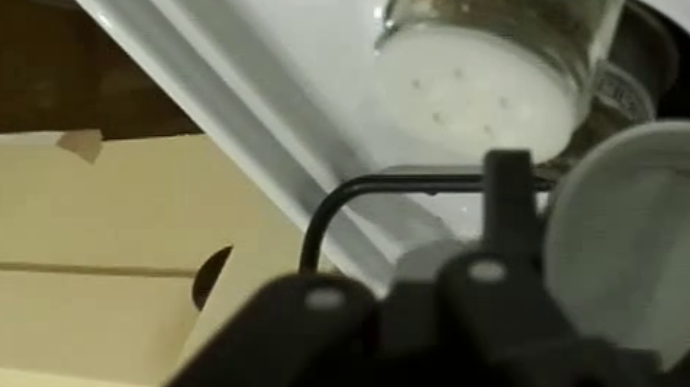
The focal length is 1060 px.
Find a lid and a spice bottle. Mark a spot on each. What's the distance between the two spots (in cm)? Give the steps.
Lid: at (476, 96), depth ~ 18.9 cm
Spice bottle: at (502, 9), depth ~ 17.9 cm
Difference in the image plane ~ 1.5 cm
Depth difference = 18.9 - 17.9 = 1.0 cm
Straight-line distance = sqrt(difference in the image plane**2 + depth difference**2) = sqrt(1.5**2 + 1.0**2) = 1.8 cm
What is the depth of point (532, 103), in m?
0.186
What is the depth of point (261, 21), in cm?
35.8
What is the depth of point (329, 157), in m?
0.409
